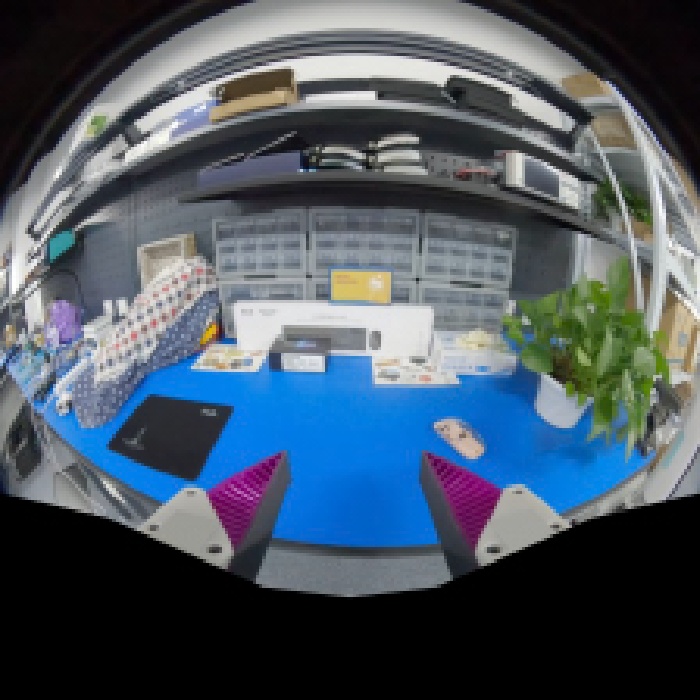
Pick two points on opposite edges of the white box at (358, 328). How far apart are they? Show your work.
True size ≈ 54.1 cm
Endpoints: (234, 322), (431, 333)
Size in pixels = √((431 − 234)² + (333 − 322)²) = 197 px
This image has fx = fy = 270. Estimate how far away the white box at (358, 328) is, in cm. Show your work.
Distance from the camera = focal length × true size / size in pixels = 270 × 54.1 / 197 = 74.1 cm
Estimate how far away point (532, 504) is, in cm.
7.5
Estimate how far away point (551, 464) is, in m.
0.36
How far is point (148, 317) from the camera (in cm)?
60.3
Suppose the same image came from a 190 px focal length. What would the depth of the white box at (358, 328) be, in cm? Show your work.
Distance from the camera = focal length × true size / size in pixels = 190 × 54.1 / 197 = 52.2 cm
